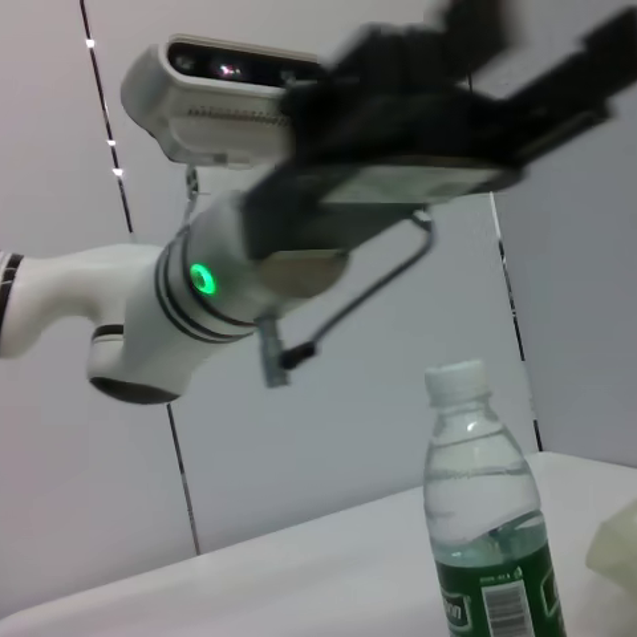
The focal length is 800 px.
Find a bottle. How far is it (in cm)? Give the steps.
Position in the image: (482, 498)
Edge pixels: (427, 515), (537, 495)
Size in pixels = √((537 − 427)² + (515 − 495)²) = 112 px
True size ≈ 5.8 cm
Depth = focal length × true size / size in pixels = 800 × 5.8 / 112 = 41.4 cm
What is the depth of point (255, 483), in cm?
85.0
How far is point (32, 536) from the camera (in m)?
0.770
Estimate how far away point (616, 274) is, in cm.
78.0
